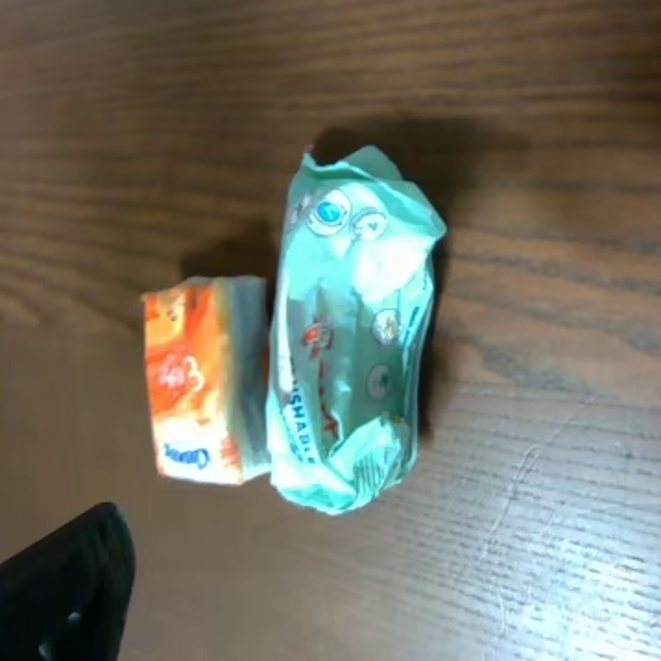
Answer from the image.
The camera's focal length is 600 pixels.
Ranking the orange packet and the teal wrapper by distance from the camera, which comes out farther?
orange packet
